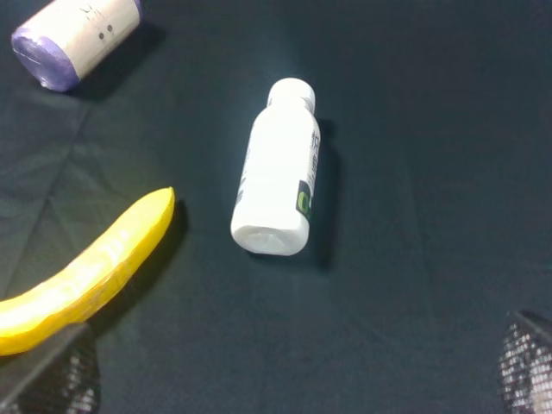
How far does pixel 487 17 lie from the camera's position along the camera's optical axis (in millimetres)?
560

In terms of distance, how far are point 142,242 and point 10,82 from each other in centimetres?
25.2

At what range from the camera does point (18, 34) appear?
45.4cm

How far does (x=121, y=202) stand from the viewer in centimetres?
43.0

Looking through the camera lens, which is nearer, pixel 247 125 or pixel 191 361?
pixel 191 361

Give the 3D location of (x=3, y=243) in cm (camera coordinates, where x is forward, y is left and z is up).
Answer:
(40.7, 21.0, -2.7)

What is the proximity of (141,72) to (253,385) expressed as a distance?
0.32 metres

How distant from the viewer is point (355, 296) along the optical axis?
0.38 m

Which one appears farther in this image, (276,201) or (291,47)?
(291,47)

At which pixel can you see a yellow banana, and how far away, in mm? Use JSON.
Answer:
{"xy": [87, 272], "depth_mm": 356}

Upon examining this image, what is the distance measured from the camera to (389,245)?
0.41 meters

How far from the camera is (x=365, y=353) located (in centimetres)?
35.8

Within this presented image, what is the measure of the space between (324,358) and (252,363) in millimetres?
49

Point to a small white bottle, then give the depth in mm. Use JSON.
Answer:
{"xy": [278, 169], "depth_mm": 398}

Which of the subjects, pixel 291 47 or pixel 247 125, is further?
pixel 291 47

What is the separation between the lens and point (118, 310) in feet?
1.23

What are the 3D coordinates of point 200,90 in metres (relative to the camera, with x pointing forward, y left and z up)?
(0.504, 0.074, 0.112)

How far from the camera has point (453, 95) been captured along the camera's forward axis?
1.625 feet
